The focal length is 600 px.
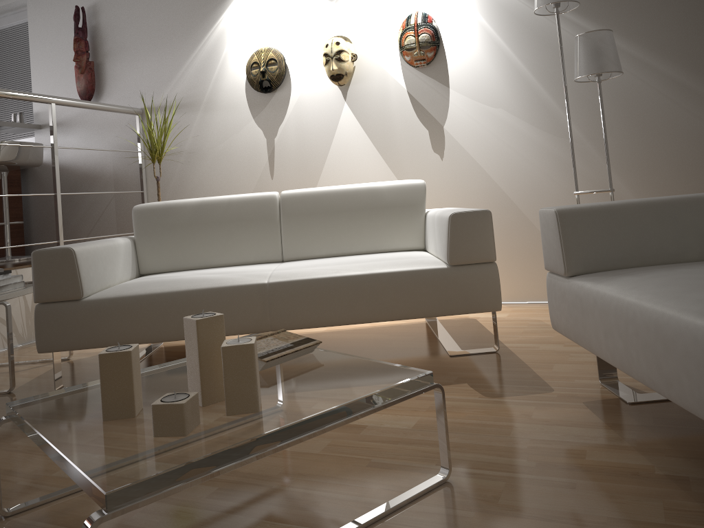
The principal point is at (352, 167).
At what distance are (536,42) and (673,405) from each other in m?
2.17

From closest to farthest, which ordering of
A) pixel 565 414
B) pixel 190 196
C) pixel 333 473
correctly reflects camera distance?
pixel 333 473 < pixel 565 414 < pixel 190 196

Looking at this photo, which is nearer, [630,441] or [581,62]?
[630,441]

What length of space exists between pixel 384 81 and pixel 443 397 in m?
2.58

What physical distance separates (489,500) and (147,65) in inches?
158

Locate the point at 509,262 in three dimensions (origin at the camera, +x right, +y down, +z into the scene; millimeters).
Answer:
(893, 536, 3408)

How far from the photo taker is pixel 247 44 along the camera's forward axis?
4.16m

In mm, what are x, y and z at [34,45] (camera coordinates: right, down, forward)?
(-2665, -1022, 5046)

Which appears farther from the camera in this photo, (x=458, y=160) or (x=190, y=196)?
(x=190, y=196)

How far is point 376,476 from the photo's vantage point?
1.42 meters

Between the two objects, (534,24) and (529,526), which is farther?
(534,24)

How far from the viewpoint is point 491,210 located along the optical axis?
136 inches

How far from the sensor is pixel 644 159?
313cm

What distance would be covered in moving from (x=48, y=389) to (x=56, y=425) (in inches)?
56.4

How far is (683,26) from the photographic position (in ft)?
10.1

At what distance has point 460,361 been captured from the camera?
7.65 ft

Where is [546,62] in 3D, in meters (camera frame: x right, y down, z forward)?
(1.08, -0.58, 3.34)

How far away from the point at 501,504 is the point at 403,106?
105 inches

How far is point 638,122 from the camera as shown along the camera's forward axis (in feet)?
10.3

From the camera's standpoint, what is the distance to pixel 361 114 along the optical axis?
380 cm

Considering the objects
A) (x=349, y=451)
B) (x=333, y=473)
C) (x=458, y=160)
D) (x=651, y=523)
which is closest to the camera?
(x=651, y=523)

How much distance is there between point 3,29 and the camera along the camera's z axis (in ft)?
17.8

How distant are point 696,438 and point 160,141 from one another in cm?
318
